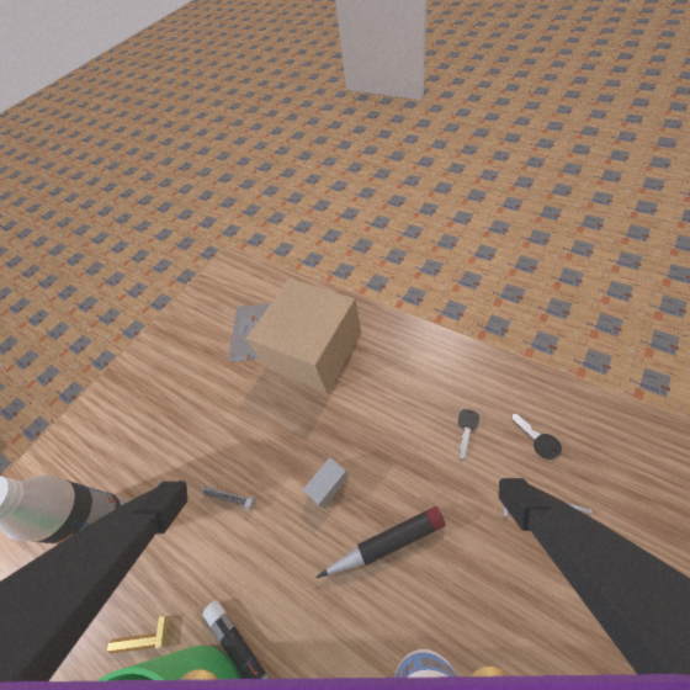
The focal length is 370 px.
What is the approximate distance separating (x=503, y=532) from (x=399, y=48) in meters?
2.709

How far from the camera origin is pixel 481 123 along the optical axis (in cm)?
216.4

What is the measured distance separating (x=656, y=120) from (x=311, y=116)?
1.963 metres

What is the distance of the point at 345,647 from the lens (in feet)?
0.978

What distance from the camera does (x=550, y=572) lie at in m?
0.305

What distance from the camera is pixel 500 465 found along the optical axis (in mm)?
354

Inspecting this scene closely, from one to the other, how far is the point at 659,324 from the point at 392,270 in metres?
1.012

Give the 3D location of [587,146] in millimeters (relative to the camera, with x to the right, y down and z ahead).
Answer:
(1253, -1029, 1929)

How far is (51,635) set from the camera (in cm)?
6.9

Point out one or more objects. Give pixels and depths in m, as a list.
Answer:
- marker (389, 541): 0.317 m
- box (307, 334): 0.383 m
- block (325, 482): 0.345 m
- hex key (142, 640): 0.312 m
- bolt (231, 498): 0.363 m

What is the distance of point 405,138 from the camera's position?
219.1 cm

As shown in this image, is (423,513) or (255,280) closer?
(423,513)

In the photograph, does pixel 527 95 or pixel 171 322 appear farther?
pixel 527 95

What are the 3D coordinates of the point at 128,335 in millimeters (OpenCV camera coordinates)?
(-971, -41, 1673)

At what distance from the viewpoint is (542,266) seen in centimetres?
155.7

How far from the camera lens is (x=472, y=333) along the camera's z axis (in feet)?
4.709

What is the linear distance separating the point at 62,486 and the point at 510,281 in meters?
1.582

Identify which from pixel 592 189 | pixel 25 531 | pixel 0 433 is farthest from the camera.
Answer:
pixel 592 189
